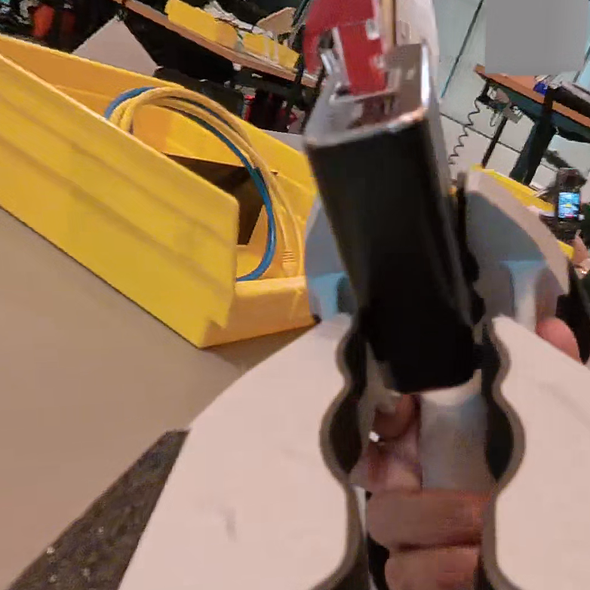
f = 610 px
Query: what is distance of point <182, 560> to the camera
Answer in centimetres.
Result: 7.4
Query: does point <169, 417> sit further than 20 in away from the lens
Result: no
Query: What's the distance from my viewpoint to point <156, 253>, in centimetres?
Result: 41.1
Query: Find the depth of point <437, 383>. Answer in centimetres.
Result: 13.2
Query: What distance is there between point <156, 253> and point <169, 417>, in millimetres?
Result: 119
